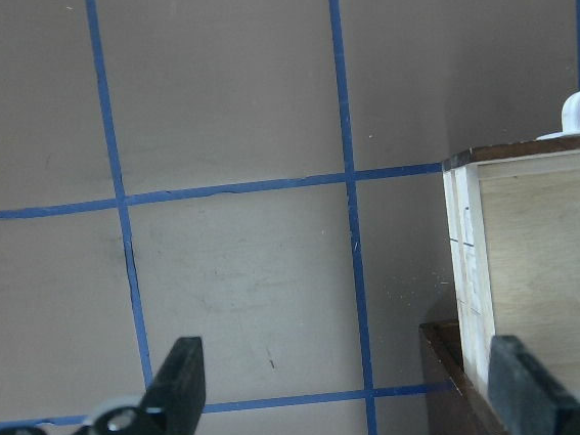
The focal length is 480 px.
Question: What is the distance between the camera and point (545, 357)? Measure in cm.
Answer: It's roughly 36.8 cm from the lens.

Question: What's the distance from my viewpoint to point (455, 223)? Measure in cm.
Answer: Estimated at 36.3 cm.

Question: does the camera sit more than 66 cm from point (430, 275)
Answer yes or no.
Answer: no

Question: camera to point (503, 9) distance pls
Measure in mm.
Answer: Around 462 mm.

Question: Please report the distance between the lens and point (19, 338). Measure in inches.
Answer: Its depth is about 20.9 in.

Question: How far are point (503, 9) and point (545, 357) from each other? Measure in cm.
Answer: 32.9 cm

